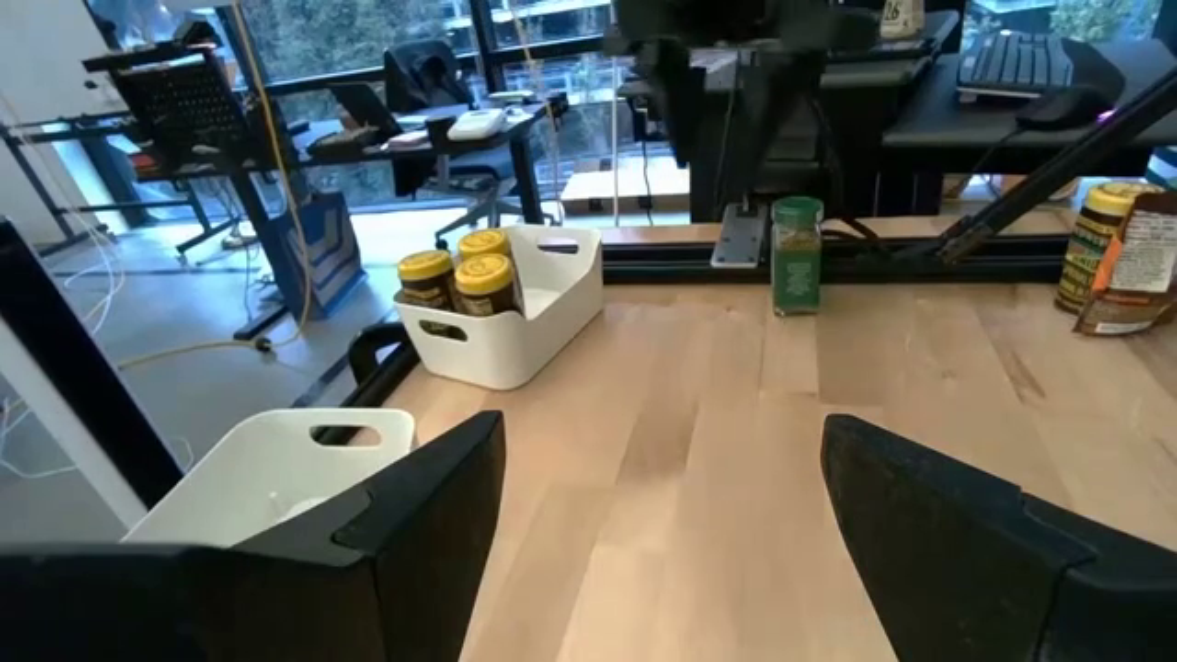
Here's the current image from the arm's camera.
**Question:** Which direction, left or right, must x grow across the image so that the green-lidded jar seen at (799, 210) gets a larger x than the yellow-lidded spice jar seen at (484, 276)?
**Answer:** Right.

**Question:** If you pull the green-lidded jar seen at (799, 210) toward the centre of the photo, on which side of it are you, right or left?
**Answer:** Left.

